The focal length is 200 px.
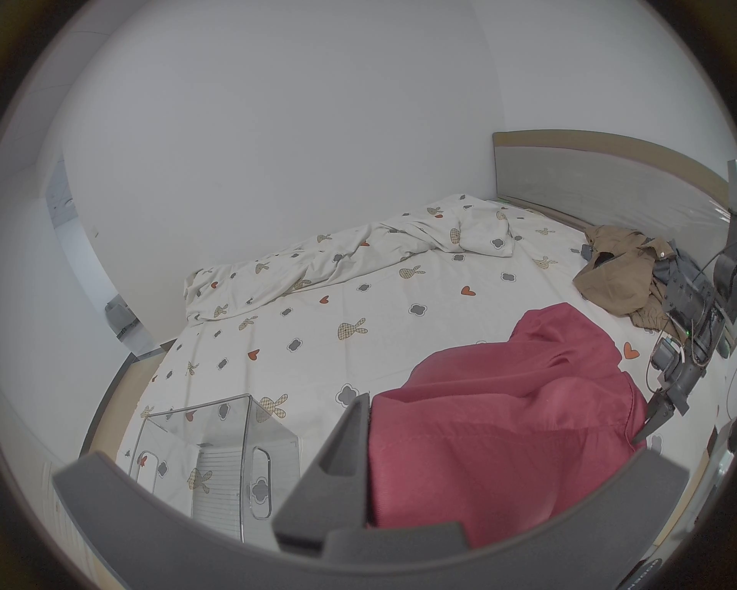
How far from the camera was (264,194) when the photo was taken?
2.945 ft

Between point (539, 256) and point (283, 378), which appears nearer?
point (283, 378)

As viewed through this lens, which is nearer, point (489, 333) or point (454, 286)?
point (489, 333)

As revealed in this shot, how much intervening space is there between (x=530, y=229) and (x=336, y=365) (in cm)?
90.3

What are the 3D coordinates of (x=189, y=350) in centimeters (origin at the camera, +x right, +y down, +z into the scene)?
(-72.6, 21.9, 62.2)

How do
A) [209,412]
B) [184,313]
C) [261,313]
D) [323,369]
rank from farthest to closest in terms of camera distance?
1. [184,313]
2. [261,313]
3. [323,369]
4. [209,412]

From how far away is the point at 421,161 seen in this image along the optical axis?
923 mm

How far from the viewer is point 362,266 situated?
721 millimetres

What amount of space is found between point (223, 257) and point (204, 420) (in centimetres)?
106.5

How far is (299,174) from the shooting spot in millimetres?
877

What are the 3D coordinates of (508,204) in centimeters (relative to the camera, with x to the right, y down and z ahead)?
(82.9, -54.2, 96.8)

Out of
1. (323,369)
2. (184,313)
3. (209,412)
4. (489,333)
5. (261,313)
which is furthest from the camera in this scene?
(184,313)

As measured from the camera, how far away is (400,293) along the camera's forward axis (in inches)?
22.65

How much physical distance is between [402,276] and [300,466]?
0.565 meters

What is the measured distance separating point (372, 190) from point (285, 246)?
0.558 m

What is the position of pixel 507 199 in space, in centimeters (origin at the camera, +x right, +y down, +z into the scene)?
(87.2, -60.5, 101.3)

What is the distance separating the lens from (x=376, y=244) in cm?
77.1

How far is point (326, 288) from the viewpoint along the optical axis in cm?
71.3

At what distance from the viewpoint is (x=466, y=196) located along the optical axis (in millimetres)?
896

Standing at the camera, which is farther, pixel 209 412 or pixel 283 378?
pixel 283 378

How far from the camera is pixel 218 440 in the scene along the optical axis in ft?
0.947

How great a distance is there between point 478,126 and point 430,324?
123.9 cm

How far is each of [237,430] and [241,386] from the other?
0.183 meters
